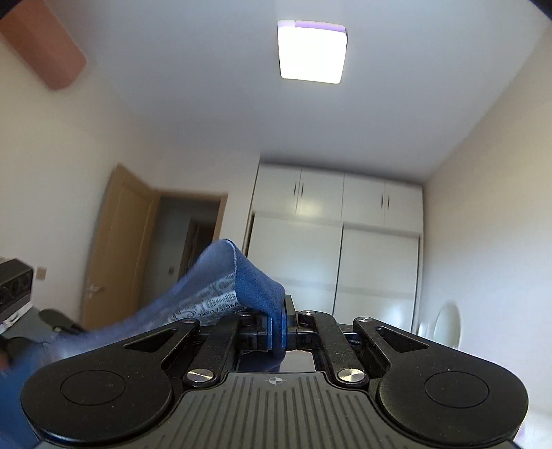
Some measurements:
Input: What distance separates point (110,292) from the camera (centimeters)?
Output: Estimated at 191.2 cm.
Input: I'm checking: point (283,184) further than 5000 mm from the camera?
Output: no
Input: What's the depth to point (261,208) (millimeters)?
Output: 2633 mm or so.
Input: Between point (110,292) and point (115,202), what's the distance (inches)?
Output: 31.3 in or so.
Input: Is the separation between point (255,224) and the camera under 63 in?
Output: no
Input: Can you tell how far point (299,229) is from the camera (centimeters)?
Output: About 258.0 cm.
